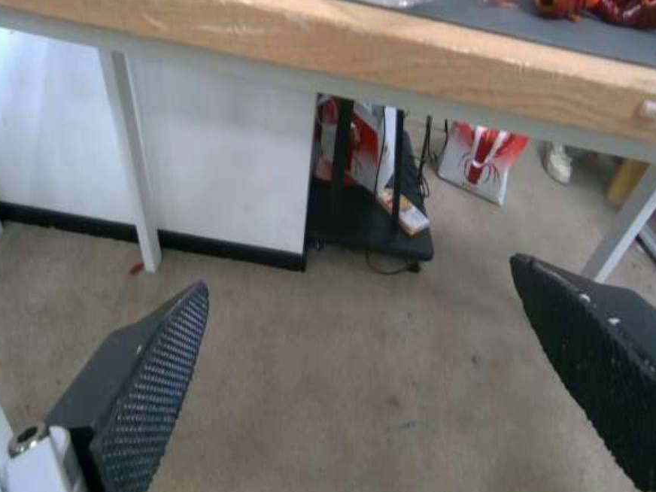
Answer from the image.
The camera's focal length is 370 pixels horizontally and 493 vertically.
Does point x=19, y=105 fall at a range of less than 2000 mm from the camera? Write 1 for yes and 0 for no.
1
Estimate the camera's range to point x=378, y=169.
around 1151 mm
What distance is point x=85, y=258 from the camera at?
around 1028 mm
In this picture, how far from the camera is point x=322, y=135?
around 1169 mm
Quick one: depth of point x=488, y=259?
around 1300 mm
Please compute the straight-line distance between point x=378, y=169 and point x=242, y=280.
around 487 mm
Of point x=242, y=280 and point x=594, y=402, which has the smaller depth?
point x=594, y=402
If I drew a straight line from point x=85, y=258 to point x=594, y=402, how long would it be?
around 1204 mm
